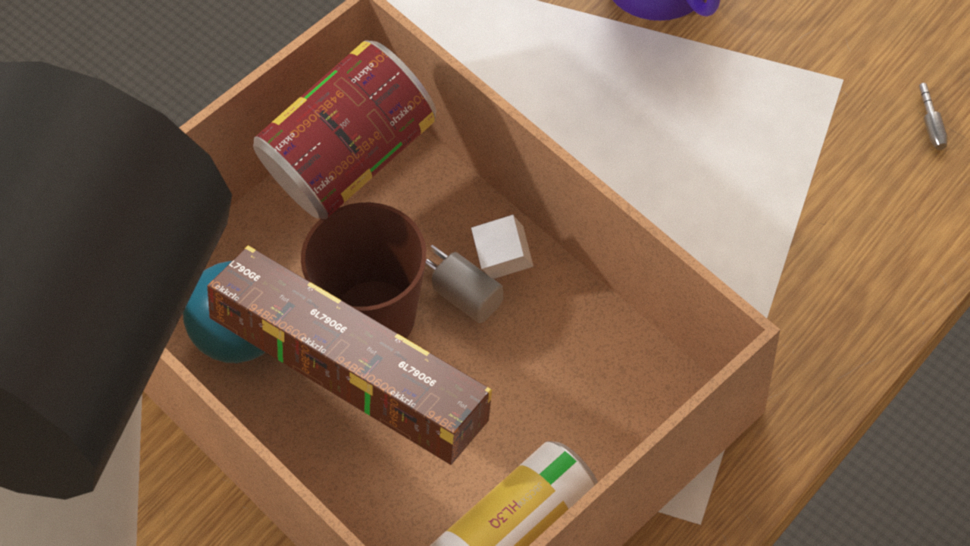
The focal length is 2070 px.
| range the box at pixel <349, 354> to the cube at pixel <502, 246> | 0.5 feet |
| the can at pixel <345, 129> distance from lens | 4.6 feet |
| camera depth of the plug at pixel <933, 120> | 5.1 feet |
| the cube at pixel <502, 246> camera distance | 4.8 feet |
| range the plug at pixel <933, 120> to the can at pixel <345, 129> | 1.5 feet |
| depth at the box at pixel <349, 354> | 4.4 feet |
